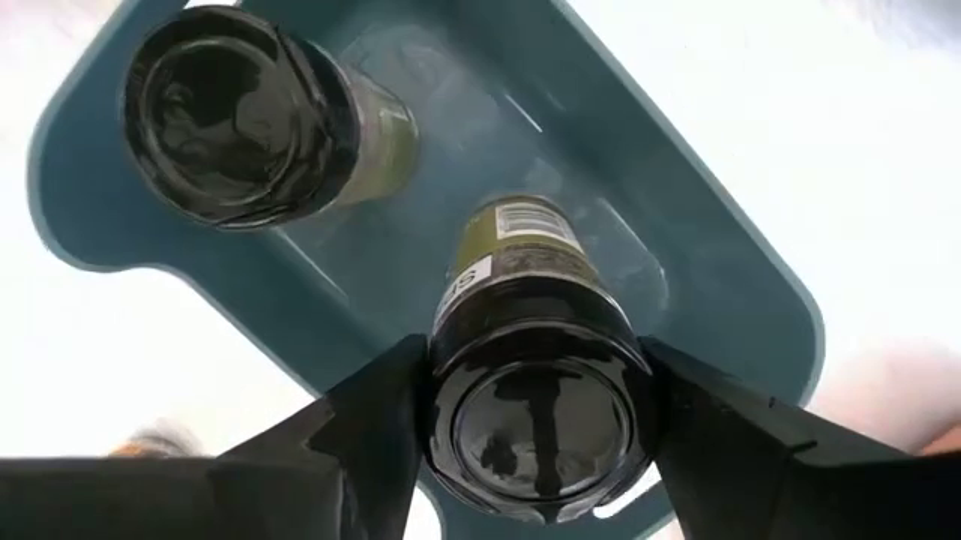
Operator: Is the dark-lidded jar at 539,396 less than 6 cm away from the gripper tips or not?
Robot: yes
